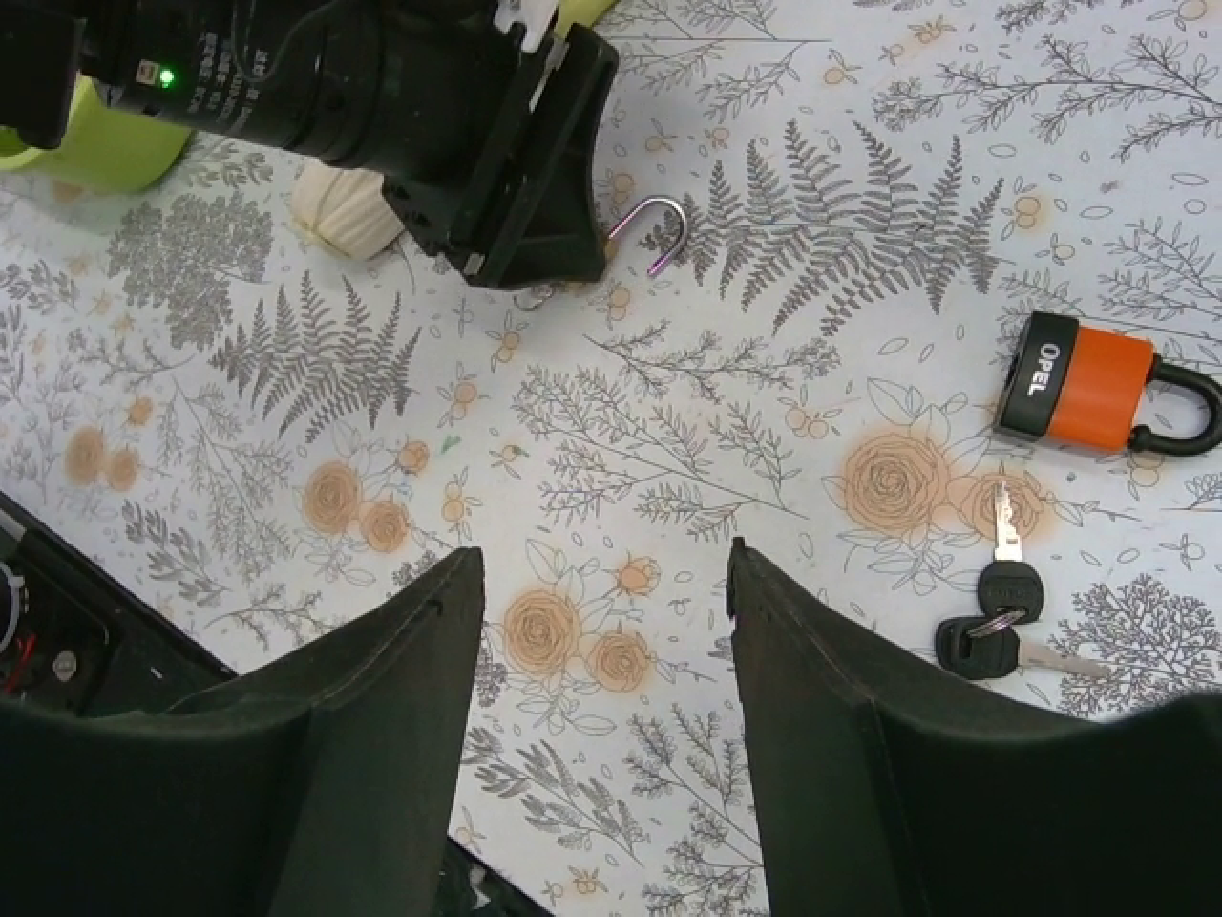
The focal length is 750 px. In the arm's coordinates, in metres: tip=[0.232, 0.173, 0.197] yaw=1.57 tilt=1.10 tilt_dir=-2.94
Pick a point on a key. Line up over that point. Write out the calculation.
Key: at (1007, 587)
Going straight down, the gripper lands at: (774, 588)
Gap right in the image ≈ 0.088 m
Gap up in the image ≈ -0.001 m
Image right, in the arm's axes = (cos(yaw), sin(yaw)) = (cos(1.57), sin(1.57)) = (0.001, 1.000)
Image up, in the arm's axes = (-sin(yaw), cos(yaw)) = (-1.000, 0.001)
Move = gap right · image right + gap up · image up = 0.088 · (0.001, 1.000) + (-0.001) · (-1.000, 0.001) = (0.001, 0.088) m
Goal = tip + move = (0.232, 0.173) + (0.001, 0.088) = (0.233, 0.261) m
Distance to move = √(0.001² + 0.088²) = 0.088 m
Already lined up (within 0.02 m)? 0.088 ≥ 0.02, so no
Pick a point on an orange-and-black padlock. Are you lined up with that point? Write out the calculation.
Orange-and-black padlock: at (1075, 383)
Going straight down, the gripper lands at: (774, 588)
Gap right in the image ≈ 0.114 m
Gap up in the image ≈ 0.070 m
Image right, in the arm's axes = (cos(yaw), sin(yaw)) = (cos(1.57), sin(1.57)) = (0.001, 1.000)
Image up, in the arm's axes = (-sin(yaw), cos(yaw)) = (-1.000, 0.001)
Move = gap right · image right + gap up · image up = 0.114 · (0.001, 1.000) + 0.070 · (-1.000, 0.001) = (-0.070, 0.114) m
Goal = tip + move = (0.232, 0.173) + (-0.070, 0.114) = (0.162, 0.287) m
Distance to move = √((-0.070)² + 0.114²) = 0.134 m
Lined up (within 0.02 m)? 0.134 ≥ 0.02, so no
